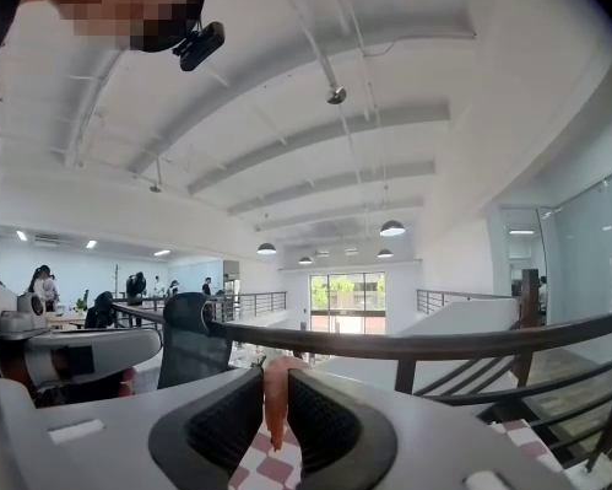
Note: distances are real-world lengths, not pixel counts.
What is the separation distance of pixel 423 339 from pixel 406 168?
14.018 feet

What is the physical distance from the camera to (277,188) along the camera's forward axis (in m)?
4.658

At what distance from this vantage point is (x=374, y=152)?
11.410 feet

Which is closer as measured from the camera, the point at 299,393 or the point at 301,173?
the point at 299,393

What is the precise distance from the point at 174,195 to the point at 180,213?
0.461 meters

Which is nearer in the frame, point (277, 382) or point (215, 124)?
point (277, 382)

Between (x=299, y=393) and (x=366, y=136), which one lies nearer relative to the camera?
(x=299, y=393)

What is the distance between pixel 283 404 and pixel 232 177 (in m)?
4.425

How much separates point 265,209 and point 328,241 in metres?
2.202

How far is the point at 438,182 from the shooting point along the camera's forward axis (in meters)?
3.739

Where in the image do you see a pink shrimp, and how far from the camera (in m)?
(276, 400), 0.082 m

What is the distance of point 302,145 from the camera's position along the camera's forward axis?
3.123 metres

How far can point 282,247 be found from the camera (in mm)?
6387

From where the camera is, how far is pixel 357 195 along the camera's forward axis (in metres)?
4.841

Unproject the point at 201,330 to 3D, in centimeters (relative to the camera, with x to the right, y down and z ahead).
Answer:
(-39.5, 32.2, 58.5)

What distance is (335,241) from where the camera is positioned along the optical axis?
5.965 metres

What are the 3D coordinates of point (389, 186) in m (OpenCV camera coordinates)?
(1.996, -1.429, 4.356)

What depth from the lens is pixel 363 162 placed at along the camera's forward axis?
3784 millimetres
